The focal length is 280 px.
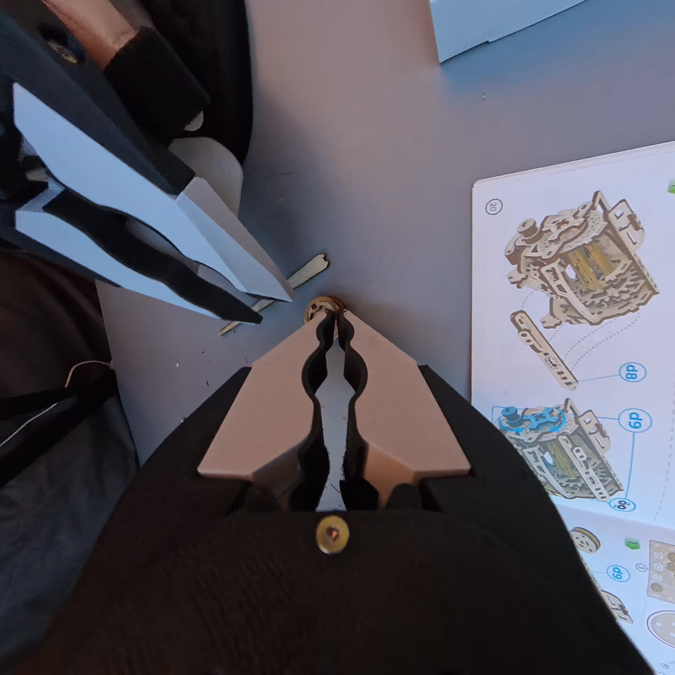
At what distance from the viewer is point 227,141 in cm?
16.0

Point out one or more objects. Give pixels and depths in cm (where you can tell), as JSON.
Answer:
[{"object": "round wooden disc", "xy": [317, 306]}, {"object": "instruction booklet", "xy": [570, 328], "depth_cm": 12.2}]

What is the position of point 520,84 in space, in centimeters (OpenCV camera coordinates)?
(7.2, -10.0, 11.2)

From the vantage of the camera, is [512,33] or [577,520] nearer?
[512,33]

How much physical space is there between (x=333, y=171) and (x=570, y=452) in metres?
0.18

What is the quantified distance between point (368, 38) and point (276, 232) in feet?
0.33

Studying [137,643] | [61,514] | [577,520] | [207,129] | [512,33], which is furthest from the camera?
[61,514]

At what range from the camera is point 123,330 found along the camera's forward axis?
26.4 cm

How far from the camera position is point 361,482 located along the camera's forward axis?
185 millimetres

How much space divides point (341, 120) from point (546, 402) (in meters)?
0.17

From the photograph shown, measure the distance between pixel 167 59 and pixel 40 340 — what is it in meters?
0.27

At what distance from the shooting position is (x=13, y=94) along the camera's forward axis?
0.07m

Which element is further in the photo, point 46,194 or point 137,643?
point 46,194

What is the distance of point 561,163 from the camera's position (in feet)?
0.37

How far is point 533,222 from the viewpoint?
12.0 cm

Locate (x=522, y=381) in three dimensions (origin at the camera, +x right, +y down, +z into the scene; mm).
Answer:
(87, 21, 133)

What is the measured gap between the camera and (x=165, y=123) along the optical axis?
3.83 inches

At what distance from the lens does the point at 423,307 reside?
0.15 meters
